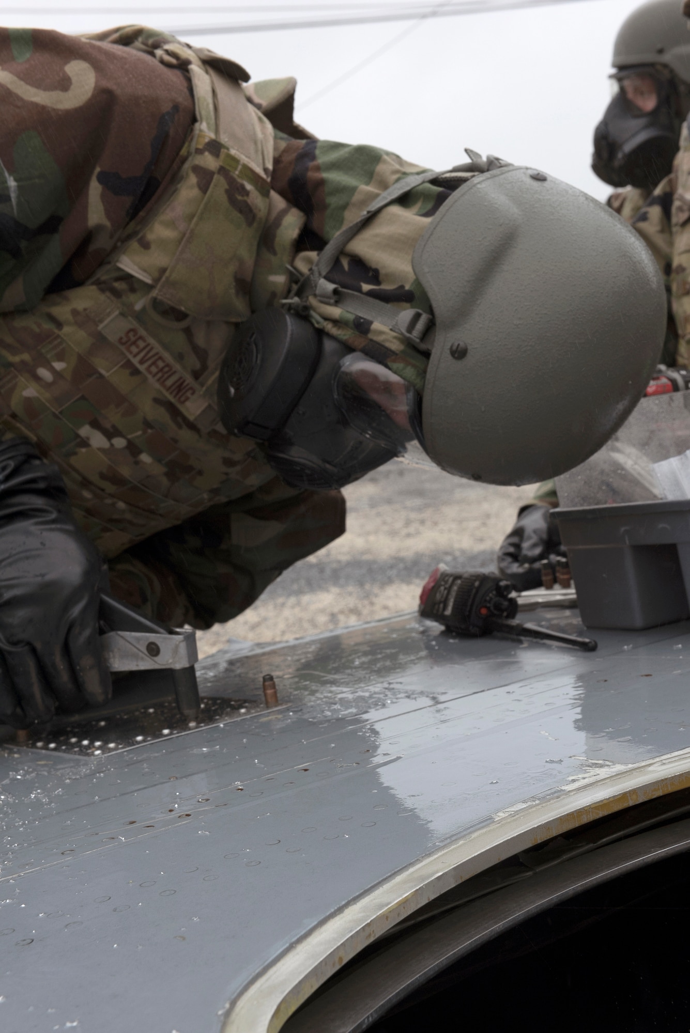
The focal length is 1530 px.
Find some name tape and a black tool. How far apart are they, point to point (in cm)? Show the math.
Name tape: at (154, 362), depth ≈ 145.4 cm
Black tool: at (484, 607), depth ≈ 158.1 cm
Difference in the image plane ≈ 40.4 cm
Depth difference = 158.1 - 145.4 = 12.7 cm
Distance = √(difference in the image plane² + depth difference²) = √(40.4² + 12.7²) = 42.3 cm
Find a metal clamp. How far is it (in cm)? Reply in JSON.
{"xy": [150, 650], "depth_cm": 135.3}
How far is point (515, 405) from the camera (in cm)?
136.4
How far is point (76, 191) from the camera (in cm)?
136.2
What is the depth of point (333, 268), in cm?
141.9
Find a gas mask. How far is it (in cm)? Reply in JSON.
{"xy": [313, 402], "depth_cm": 142.2}
